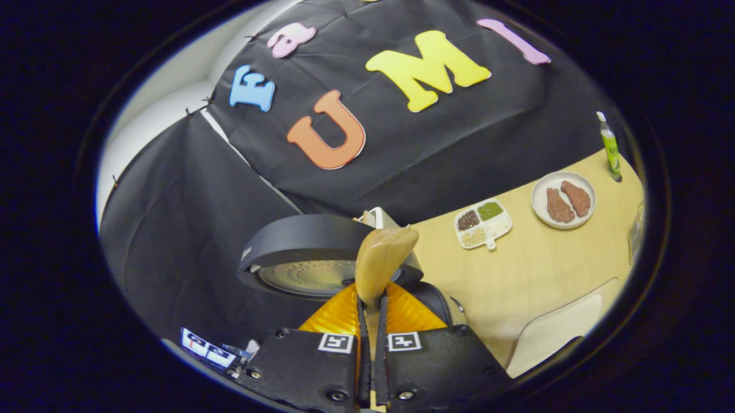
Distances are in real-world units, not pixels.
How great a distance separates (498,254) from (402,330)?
0.427 meters

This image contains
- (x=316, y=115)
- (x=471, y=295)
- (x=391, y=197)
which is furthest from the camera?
(x=391, y=197)

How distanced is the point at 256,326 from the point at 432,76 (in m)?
1.572

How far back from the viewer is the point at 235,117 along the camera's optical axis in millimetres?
575

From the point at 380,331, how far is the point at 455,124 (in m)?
0.647

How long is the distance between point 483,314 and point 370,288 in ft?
1.168

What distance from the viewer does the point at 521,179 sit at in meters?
0.508

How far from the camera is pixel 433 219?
64.2 centimetres

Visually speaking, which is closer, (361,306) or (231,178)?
(361,306)

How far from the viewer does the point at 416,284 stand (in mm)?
283

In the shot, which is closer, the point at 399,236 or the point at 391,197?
the point at 399,236

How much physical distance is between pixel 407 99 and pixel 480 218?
1.618 feet

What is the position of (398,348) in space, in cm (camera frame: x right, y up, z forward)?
(1.3, -6.3, 5.3)

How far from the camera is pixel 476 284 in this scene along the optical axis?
13.63 inches

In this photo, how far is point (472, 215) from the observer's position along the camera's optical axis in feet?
1.659

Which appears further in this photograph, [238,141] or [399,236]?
[238,141]

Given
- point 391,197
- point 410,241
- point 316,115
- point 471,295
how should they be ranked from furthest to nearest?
point 391,197
point 316,115
point 471,295
point 410,241

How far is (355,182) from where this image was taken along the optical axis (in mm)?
727

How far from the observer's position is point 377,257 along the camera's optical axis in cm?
10.0

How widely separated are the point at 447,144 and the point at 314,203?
0.616 metres

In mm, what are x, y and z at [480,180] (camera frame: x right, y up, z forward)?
(418, 124, 585)

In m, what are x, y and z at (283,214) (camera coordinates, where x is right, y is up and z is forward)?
(-0.416, -0.022, 0.850)

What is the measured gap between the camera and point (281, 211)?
84.1 centimetres
